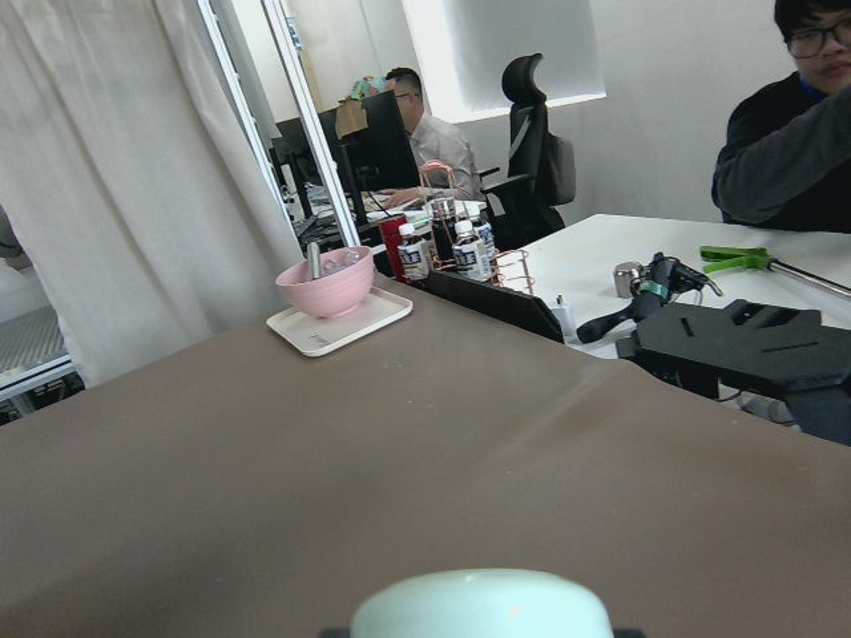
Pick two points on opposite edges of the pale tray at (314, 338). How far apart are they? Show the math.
Actual span ≈ 27.2 cm
Edge pixels: (284, 337), (413, 305)
Span in the image = √((413 − 284)² + (337 − 305)²) = 133 px
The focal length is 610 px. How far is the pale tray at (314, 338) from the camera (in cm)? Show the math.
Distance from the camera = focal length × actual span / span in the image = 610 × 27.2 / 133 = 124.8 cm
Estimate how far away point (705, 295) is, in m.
1.047
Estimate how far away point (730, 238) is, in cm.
130.7
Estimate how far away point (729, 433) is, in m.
0.579
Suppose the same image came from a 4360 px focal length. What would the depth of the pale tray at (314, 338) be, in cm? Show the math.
Distance from the camera = focal length × actual span / span in the image = 4360 × 27.2 / 133 = 891.7 cm
